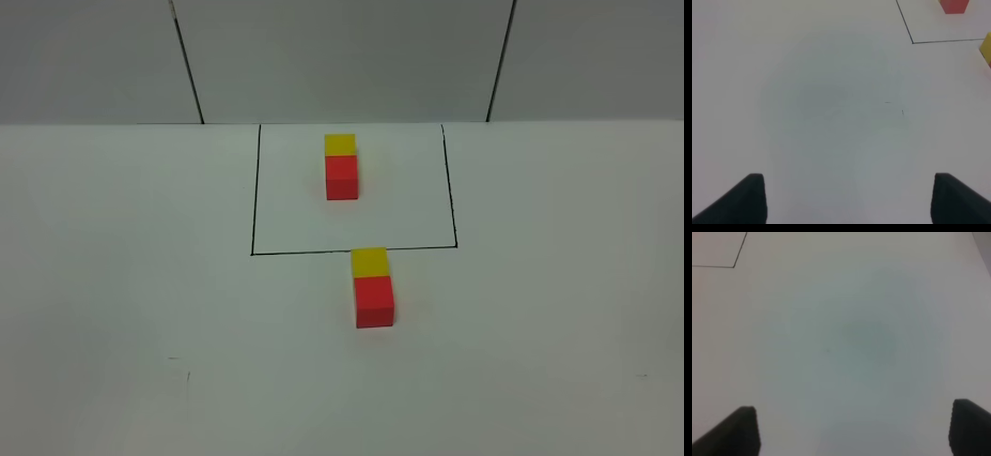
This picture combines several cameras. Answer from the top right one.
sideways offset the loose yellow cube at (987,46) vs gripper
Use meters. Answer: 0.236 right
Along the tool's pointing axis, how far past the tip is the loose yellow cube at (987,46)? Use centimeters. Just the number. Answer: 28.6
